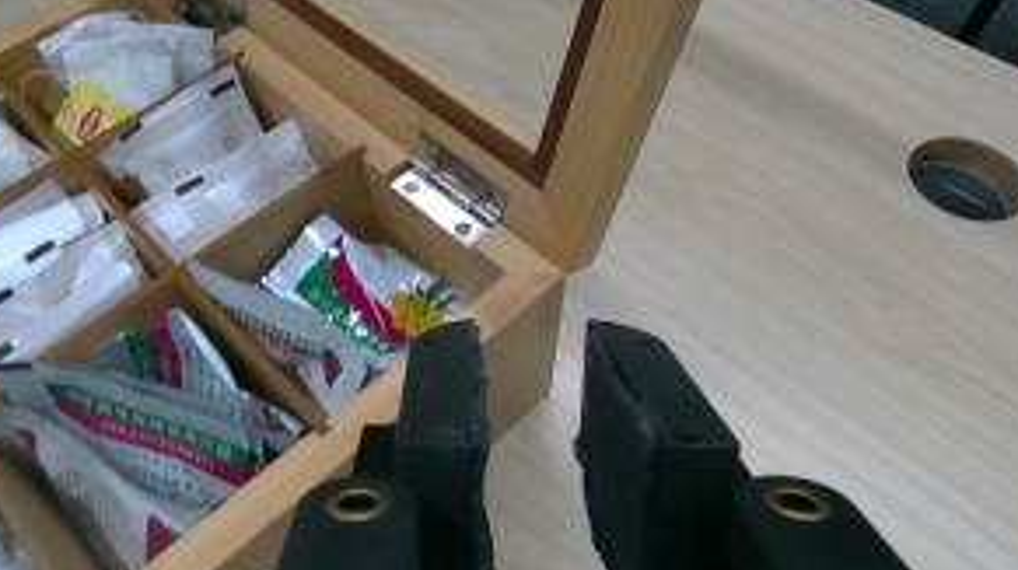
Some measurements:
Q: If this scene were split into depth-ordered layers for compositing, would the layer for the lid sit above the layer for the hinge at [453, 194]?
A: no
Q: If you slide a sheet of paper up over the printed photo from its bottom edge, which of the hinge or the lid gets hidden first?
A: the hinge
